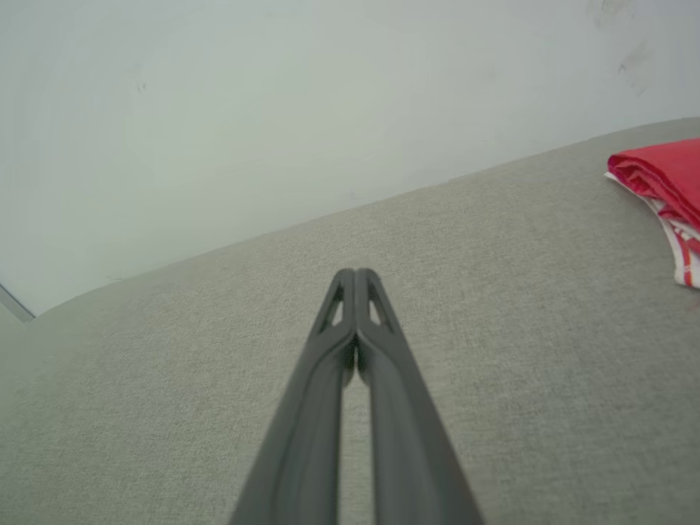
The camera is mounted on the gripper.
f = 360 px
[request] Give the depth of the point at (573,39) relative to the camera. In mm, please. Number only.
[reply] 498
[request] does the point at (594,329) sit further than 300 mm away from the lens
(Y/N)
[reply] N
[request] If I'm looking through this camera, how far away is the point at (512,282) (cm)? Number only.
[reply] 24.9
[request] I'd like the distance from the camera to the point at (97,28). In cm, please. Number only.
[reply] 56.0
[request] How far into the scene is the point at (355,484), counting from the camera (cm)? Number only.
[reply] 18.2
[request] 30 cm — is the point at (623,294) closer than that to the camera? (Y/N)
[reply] Y
